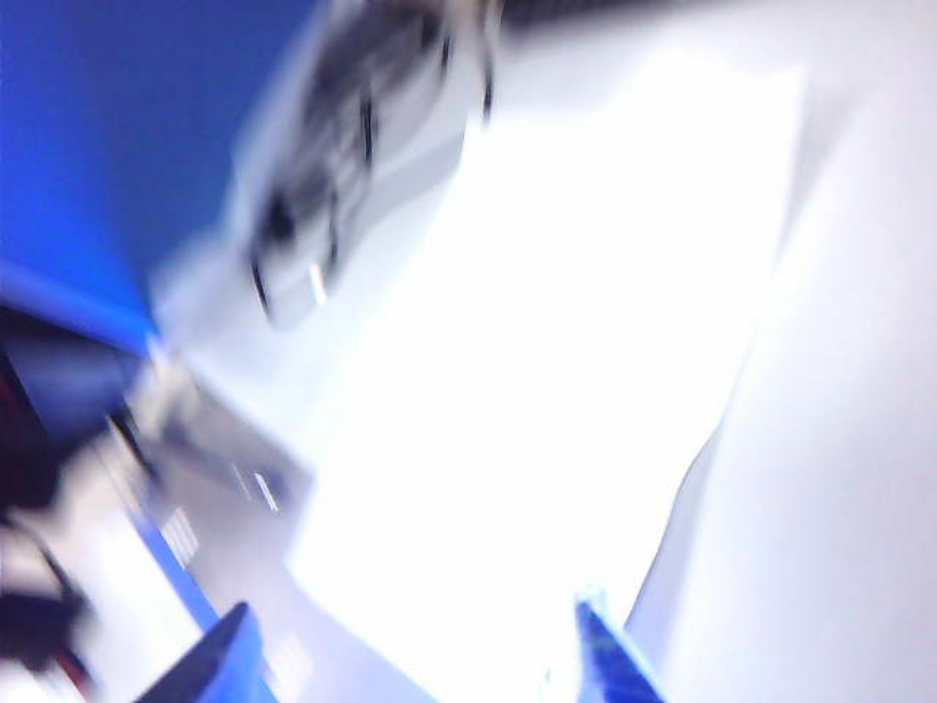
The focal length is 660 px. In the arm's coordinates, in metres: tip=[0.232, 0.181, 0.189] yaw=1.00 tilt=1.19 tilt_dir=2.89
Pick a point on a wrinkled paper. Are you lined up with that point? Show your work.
Wrinkled paper: pixel (587, 365)
Spot straight below the gripper: (770, 688)
Offset right in the image ≈ -0.052 m
Offset up in the image ≈ 0.128 m
Image right, in the arm's axes = (cos(yaw), sin(yaw)) = (cos(1.00), sin(1.00)) = (0.540, 0.841)
Image up, in the arm's axes = (-sin(yaw), cos(yaw)) = (-0.841, 0.540)
Move = offset right × image right + offset up × image up = -0.052 × (0.540, 0.841) + 0.128 × (-0.841, 0.540) = (-0.136, 0.025) m
New position = tip + move = (0.232, 0.181) + (-0.136, 0.025) = (0.096, 0.206) m
Distance to move = √((-0.136)² + 0.025²) = 0.138 m
Lined up (within 0.02 m)? 0.138 ≥ 0.02, so no
